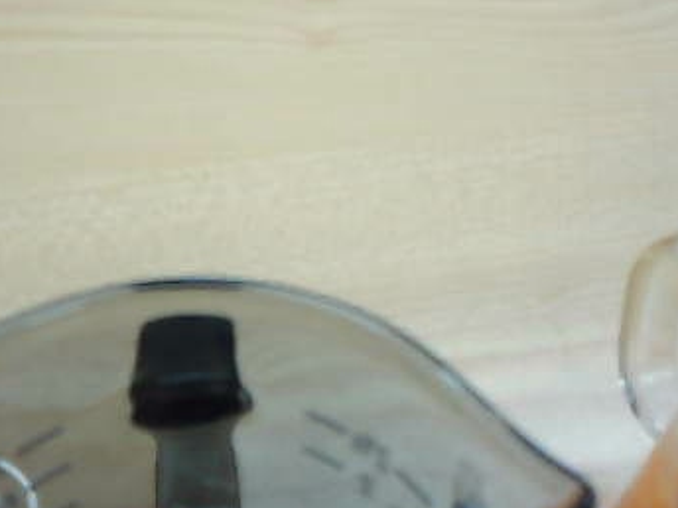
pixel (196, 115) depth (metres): 0.212
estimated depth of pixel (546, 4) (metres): 0.276
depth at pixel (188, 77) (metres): 0.223
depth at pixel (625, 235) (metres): 0.205
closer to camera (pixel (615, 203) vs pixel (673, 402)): pixel (673, 402)
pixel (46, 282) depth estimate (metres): 0.170
